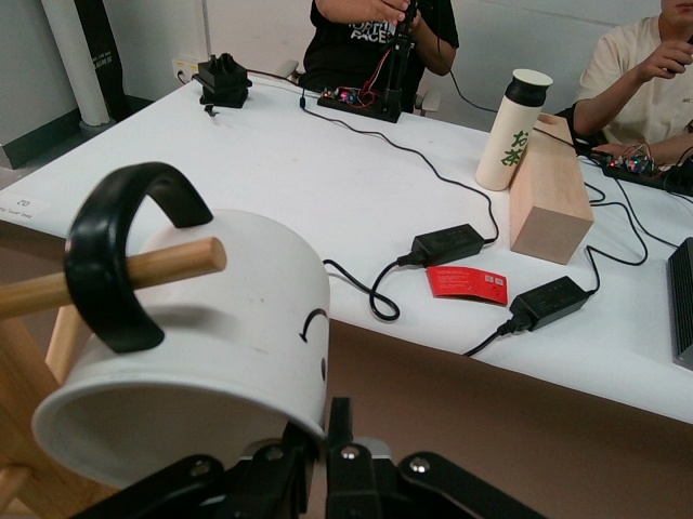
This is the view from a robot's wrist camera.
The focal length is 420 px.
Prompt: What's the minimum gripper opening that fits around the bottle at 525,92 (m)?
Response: 0.065 m.

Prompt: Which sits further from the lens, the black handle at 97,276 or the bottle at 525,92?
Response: The bottle.

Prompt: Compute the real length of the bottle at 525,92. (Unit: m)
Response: 0.215 m.

